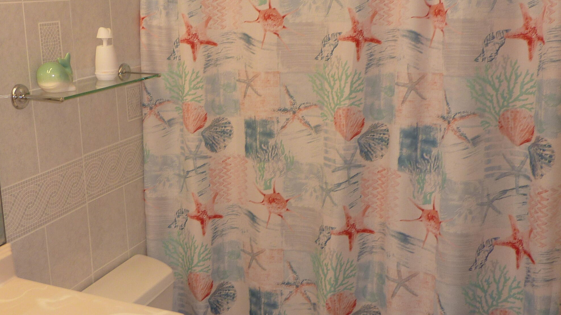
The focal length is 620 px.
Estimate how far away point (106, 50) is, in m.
1.913
